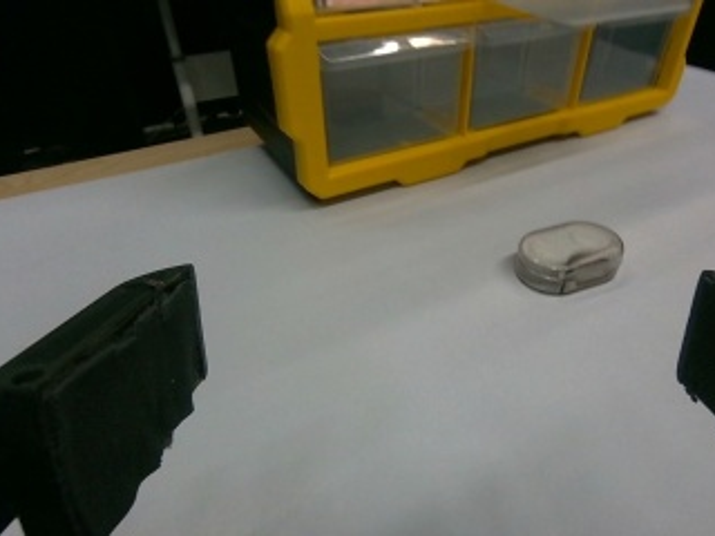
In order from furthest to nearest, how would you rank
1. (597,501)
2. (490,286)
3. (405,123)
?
(405,123) > (490,286) > (597,501)

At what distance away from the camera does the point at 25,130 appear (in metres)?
1.561

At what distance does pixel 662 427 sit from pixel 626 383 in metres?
0.025

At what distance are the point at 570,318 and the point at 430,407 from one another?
0.316 feet

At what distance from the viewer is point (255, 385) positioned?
0.740ft

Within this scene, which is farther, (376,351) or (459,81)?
(459,81)

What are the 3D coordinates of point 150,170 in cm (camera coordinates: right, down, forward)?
(-16.5, -7.8, 40.4)

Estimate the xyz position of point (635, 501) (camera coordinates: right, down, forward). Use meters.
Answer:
(0.104, 0.087, 0.172)

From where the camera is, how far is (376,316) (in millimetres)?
258

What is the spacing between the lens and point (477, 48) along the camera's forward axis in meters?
0.339

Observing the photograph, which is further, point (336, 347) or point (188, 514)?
point (336, 347)

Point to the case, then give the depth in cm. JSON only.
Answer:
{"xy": [570, 257], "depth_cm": 26.1}

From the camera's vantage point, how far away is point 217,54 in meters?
1.518

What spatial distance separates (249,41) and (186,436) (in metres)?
0.268

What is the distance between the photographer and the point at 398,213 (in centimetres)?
33.9

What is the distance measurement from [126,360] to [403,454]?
0.148 meters

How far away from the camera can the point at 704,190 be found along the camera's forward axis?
349 mm

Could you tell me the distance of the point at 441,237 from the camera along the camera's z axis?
1.029 feet
